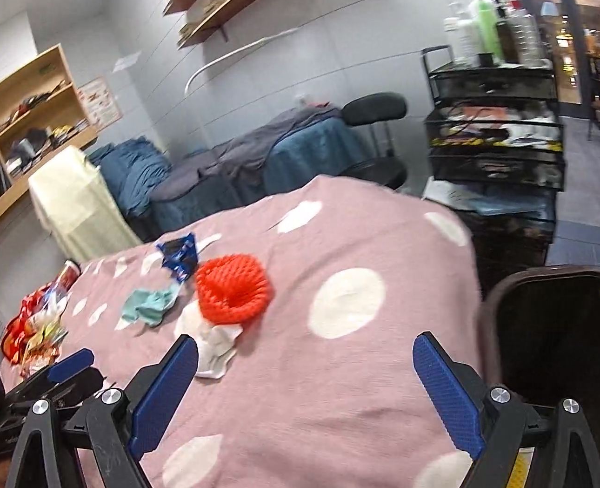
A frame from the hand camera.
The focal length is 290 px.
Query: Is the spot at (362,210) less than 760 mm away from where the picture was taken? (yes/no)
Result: yes
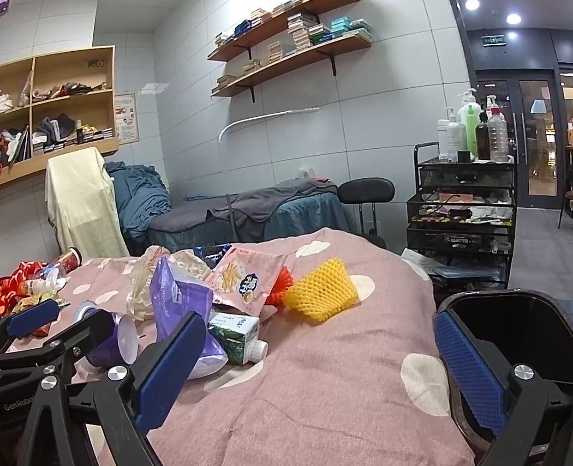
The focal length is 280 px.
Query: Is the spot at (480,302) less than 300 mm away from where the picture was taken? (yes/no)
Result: no
